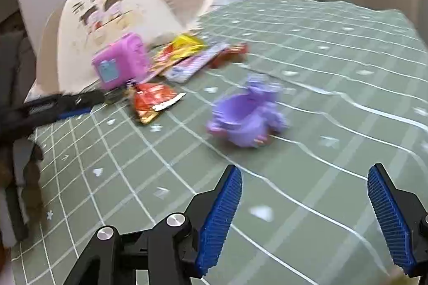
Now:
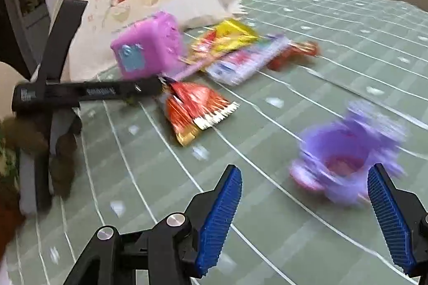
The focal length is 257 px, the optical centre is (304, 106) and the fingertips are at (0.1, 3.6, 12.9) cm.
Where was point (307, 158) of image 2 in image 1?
[216, 115]
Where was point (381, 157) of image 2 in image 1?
[265, 108]
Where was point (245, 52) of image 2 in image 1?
[193, 57]
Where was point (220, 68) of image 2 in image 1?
[173, 71]
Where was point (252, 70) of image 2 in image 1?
[195, 69]
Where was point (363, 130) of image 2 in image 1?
[253, 91]
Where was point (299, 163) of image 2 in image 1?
[211, 120]
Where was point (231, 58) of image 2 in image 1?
[183, 63]
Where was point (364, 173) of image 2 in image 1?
[252, 119]
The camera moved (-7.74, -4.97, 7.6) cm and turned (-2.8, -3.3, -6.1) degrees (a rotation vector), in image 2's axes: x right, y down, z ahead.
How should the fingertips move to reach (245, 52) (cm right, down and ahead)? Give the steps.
Match in image 1: (193, 57)
Lens distortion: too large to triangulate
Estimated depth: about 34.0 cm
Right of the camera: about -8.0 cm
Down from the camera: about -7.3 cm
Offset = (right, down, depth) - fingertips = (-8.0, -7.3, 34.0) - (0.1, 3.6, 12.9) = (-8.1, -10.9, 21.1) cm
Between the fingers? no
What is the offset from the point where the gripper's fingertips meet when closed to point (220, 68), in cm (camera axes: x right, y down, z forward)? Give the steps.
Match in image 1: (173, 71)
Lens distortion: too large to triangulate
Estimated depth: about 31.8 cm
Right of the camera: about -10.9 cm
Down from the camera: about -4.8 cm
Offset = (right, down, depth) - fingertips = (-10.9, -4.8, 31.8) - (0.1, 3.6, 12.9) = (-11.0, -8.4, 18.9) cm
Between the fingers? no
